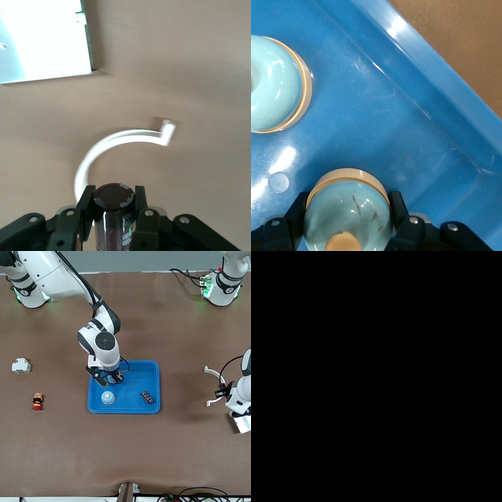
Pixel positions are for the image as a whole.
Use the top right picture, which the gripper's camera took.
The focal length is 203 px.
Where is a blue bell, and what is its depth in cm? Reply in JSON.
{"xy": [349, 209], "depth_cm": 11.5}
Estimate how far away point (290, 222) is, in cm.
11.6
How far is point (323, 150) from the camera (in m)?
0.153
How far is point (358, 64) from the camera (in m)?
0.147
